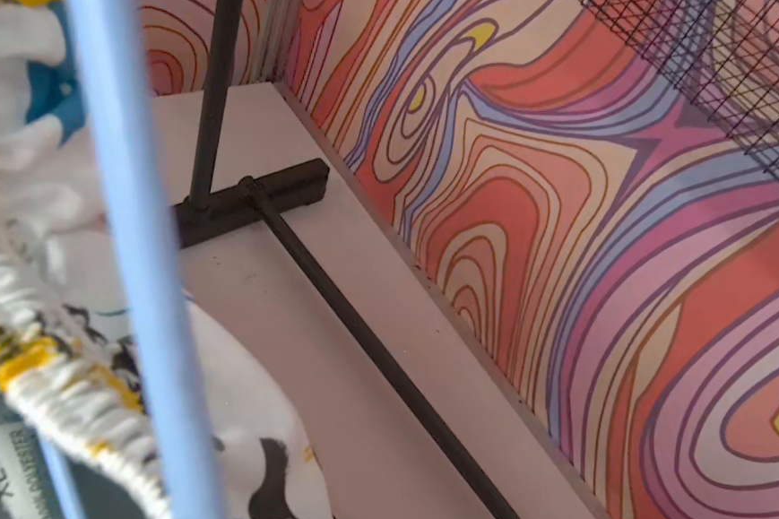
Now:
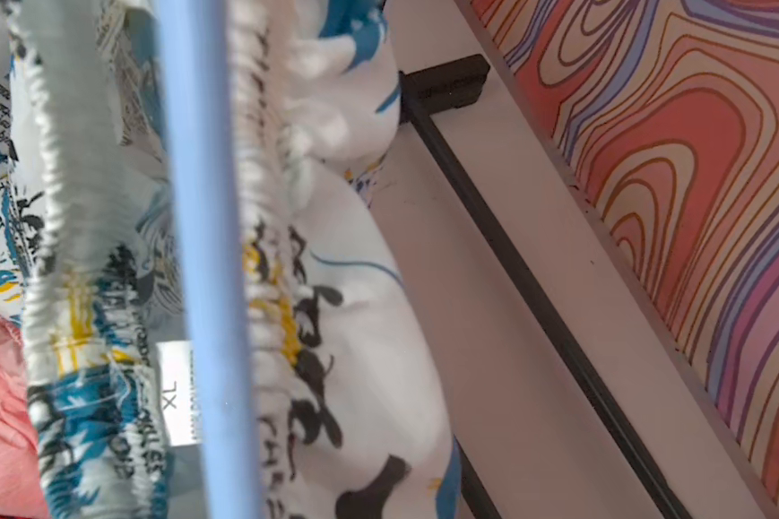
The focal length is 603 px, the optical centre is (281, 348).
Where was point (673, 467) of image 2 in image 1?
[530, 509]
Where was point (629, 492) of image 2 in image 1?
out of view
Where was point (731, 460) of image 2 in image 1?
[577, 495]
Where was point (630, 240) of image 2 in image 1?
[468, 309]
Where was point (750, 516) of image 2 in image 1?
out of view
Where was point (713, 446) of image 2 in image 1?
[561, 485]
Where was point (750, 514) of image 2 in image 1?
out of view
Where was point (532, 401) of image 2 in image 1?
[398, 464]
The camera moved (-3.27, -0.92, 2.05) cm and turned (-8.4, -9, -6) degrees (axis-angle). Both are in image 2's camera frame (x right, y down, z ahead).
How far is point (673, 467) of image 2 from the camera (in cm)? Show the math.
Same point in image 1: (530, 509)
Lens distortion: small, but non-square pixels can throw off triangulation
Estimated depth ≈ 55.7 cm
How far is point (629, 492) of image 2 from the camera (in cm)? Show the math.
Same point in image 1: out of view, so can't triangulate
Estimated depth ≈ 53.8 cm
